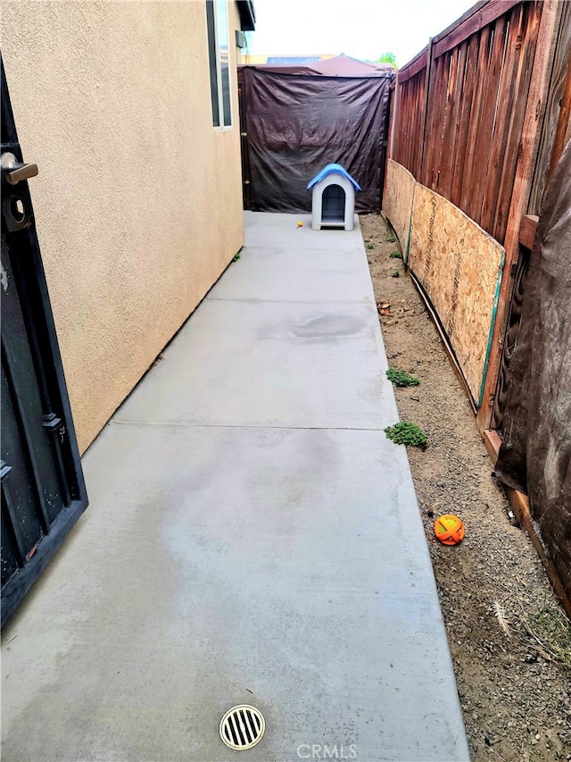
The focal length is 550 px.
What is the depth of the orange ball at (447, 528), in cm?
256.1
